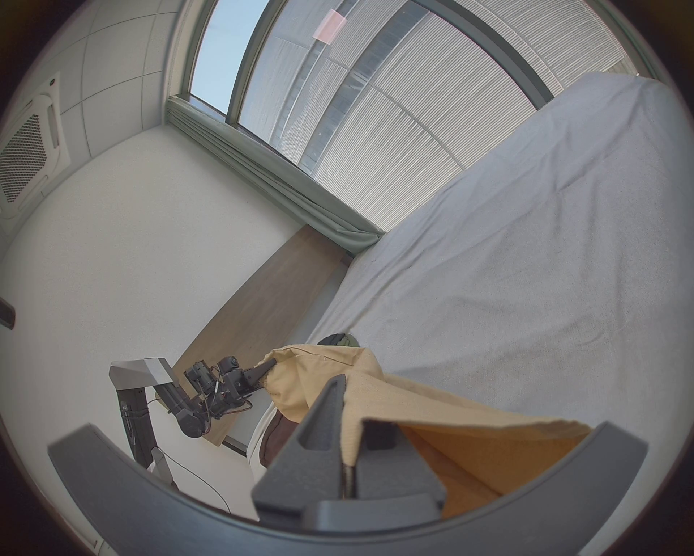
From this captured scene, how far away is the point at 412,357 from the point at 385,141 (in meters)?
1.137

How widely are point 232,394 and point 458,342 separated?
43.2 centimetres

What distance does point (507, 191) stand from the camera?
39.6cm

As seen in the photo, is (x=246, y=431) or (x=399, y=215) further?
(x=399, y=215)

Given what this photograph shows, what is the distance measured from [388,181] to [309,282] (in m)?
0.833

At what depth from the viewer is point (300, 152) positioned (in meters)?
1.191

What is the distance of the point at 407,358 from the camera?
13.36 inches

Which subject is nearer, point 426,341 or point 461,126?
point 426,341

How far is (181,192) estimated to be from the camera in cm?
99.6

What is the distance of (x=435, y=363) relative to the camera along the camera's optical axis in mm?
270

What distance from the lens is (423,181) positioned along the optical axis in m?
1.017

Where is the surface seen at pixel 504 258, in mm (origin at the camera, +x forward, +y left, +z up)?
(297, -308, 40)

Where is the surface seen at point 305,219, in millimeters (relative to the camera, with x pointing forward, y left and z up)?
(1302, 295, 431)

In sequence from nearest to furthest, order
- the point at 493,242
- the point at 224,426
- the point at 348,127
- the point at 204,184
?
the point at 493,242, the point at 224,426, the point at 348,127, the point at 204,184

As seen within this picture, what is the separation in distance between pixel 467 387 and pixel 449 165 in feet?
3.706

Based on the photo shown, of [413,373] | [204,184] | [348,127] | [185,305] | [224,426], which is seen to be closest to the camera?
[413,373]

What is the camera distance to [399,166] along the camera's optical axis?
1011mm

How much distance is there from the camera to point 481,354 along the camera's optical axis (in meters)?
0.212

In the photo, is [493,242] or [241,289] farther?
[241,289]

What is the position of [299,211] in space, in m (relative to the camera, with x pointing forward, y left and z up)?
(1.287, 0.336, 0.482)

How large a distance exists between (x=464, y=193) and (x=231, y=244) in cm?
129.7

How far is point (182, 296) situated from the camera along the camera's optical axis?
82.9 cm

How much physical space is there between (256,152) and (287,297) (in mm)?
1044
